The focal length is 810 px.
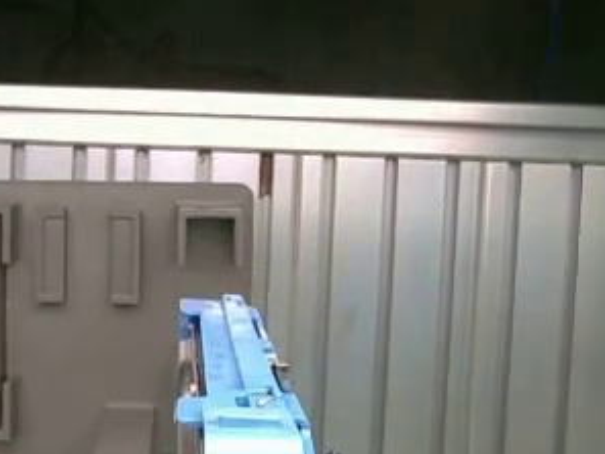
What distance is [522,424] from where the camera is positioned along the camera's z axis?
558 millimetres

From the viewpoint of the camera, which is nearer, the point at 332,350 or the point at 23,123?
the point at 23,123

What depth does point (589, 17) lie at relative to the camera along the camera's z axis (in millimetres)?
1413

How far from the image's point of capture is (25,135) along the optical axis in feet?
1.63

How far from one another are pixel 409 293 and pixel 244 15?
0.90 metres

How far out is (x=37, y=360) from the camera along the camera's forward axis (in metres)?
0.50

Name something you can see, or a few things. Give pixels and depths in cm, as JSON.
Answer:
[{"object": "grey fixture plate", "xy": [84, 362], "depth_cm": 50.6}, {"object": "disk", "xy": [236, 405], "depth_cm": 16.5}]

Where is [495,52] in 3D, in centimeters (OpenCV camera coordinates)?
(32.0, -29.4, 139.8)

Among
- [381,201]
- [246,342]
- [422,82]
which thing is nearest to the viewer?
[246,342]

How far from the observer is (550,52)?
1.41 m

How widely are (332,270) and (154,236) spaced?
11.7cm

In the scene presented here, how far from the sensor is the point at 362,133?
526 millimetres

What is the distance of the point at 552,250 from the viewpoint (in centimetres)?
55.1

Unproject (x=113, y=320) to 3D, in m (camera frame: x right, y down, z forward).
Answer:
(-0.120, 0.059, 0.504)

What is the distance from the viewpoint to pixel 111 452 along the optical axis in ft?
1.40

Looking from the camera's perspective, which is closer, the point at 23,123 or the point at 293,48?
the point at 23,123

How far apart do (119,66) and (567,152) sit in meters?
0.92

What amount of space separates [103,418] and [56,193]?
147 millimetres
